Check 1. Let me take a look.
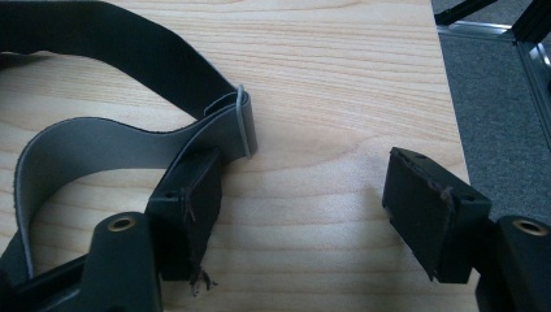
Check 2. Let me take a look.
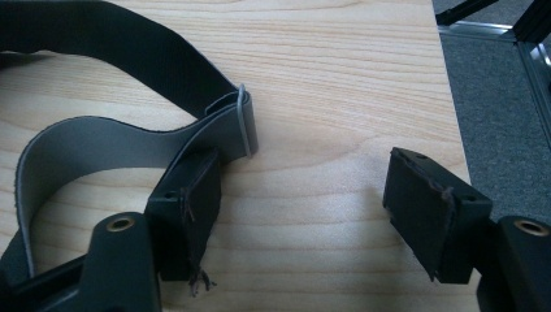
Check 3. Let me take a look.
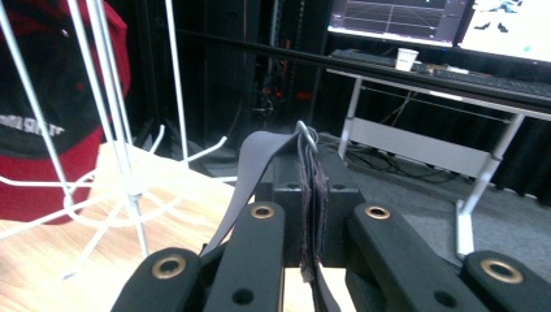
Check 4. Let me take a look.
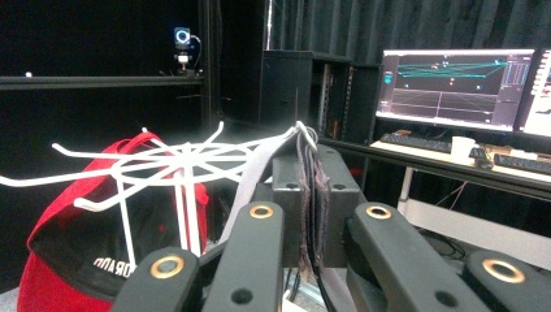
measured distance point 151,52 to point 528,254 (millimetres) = 1969
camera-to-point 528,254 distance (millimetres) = 1300
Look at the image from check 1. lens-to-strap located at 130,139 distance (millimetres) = 94
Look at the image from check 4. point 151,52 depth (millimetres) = 1285
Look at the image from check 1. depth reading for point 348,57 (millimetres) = 148
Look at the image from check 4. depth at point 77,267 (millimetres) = 334
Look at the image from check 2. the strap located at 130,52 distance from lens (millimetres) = 140
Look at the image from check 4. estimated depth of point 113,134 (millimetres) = 1209
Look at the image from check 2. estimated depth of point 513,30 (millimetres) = 1062
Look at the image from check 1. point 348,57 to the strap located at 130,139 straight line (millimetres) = 112
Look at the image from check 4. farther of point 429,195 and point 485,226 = point 429,195
